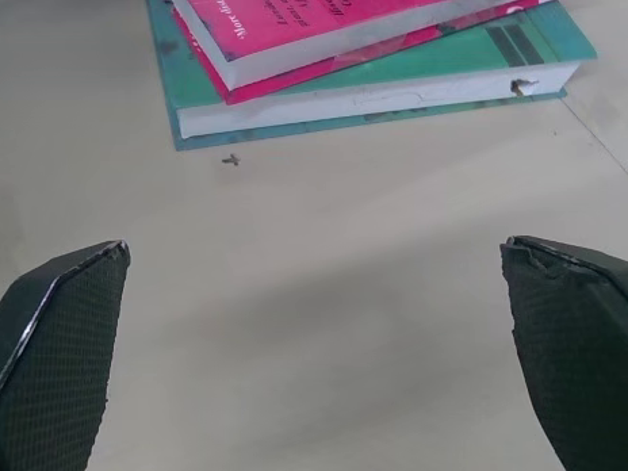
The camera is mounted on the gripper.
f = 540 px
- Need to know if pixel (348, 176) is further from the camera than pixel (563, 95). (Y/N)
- N
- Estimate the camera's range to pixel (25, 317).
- It's roughly 2.6 inches from the lens.
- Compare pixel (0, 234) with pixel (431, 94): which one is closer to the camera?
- That would be pixel (0, 234).
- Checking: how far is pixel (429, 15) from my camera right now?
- Roughly 11.1 inches from the viewpoint.
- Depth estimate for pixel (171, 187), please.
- Its depth is about 10.3 inches.
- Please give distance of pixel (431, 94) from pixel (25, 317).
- Estimated: 10.6 inches.
